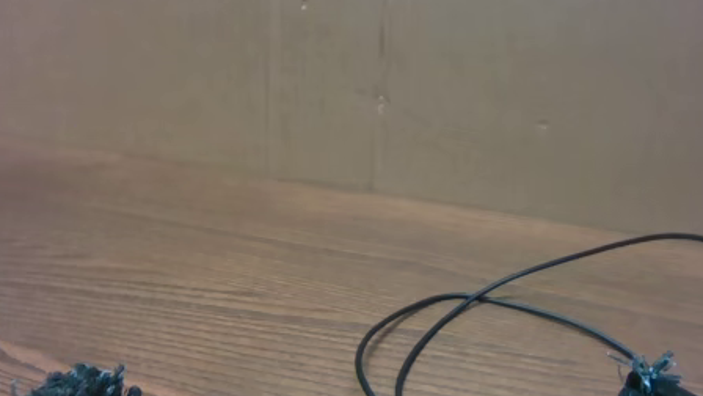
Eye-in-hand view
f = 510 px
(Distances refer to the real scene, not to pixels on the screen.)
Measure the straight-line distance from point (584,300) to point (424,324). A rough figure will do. 16 centimetres
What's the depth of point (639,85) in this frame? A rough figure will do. 52 centimetres
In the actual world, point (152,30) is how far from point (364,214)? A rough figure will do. 37 centimetres
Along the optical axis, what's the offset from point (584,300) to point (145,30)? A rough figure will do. 24 centimetres
